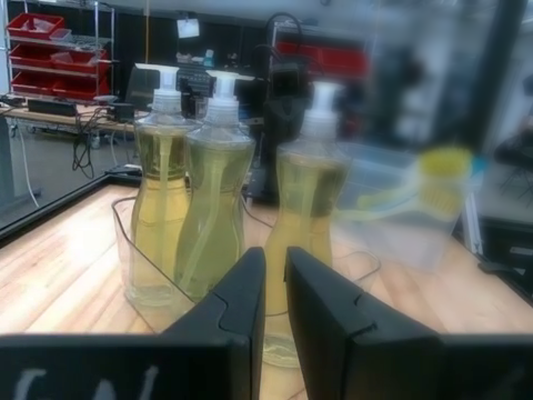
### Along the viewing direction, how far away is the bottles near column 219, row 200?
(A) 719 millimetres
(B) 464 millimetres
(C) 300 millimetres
C

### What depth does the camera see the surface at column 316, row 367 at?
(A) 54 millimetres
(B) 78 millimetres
B

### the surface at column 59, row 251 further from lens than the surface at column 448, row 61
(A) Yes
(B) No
B

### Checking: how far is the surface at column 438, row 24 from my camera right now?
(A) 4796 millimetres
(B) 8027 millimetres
A

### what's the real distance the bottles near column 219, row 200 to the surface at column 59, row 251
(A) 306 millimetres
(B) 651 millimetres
A

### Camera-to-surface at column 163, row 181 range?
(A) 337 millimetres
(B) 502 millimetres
A

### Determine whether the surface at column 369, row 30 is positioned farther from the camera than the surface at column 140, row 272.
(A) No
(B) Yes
B

